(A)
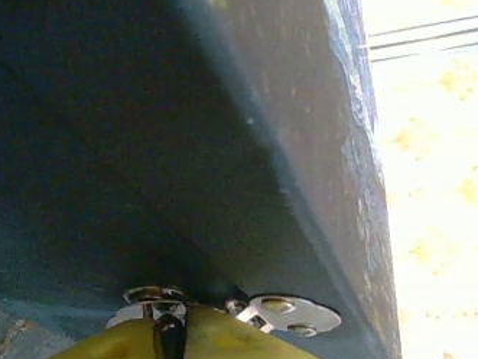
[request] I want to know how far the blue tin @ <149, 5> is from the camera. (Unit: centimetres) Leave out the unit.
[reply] 4.1
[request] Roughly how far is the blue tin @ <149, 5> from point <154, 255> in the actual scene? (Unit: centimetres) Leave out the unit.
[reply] 5.1
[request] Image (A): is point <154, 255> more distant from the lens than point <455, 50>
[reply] No.
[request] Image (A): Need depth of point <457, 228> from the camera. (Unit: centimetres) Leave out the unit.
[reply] 71.2
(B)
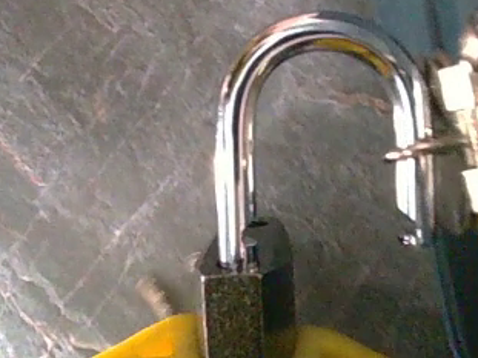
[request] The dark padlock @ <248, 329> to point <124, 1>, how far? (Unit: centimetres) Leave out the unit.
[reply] 7.6
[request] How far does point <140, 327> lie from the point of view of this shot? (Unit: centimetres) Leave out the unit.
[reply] 12.1
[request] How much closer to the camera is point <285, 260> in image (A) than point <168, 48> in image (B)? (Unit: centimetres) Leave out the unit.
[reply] 3.6
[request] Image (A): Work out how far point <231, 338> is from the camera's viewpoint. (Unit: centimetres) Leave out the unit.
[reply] 8.3
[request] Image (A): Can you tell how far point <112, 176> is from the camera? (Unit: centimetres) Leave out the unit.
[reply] 6.4
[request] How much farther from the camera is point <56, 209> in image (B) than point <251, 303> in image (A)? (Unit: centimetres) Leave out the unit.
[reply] 2.1
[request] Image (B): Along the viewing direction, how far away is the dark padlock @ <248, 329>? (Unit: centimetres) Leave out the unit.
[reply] 7.5
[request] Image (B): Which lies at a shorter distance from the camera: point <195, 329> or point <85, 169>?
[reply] point <195, 329>
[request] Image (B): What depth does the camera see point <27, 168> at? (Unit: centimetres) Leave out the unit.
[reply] 12.3
